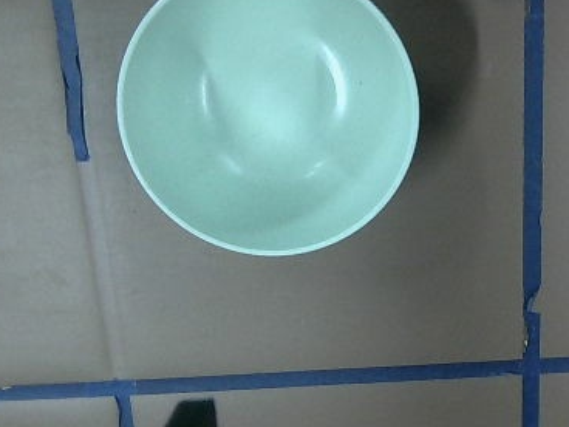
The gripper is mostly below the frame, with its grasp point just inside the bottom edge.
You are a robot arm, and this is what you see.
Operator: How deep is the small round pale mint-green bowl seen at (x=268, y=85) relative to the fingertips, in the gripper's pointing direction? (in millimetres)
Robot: 213 mm along the approach axis.
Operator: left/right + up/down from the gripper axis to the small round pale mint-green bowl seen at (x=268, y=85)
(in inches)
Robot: It's 2.7 in to the left and 2.9 in up in the gripper's frame.
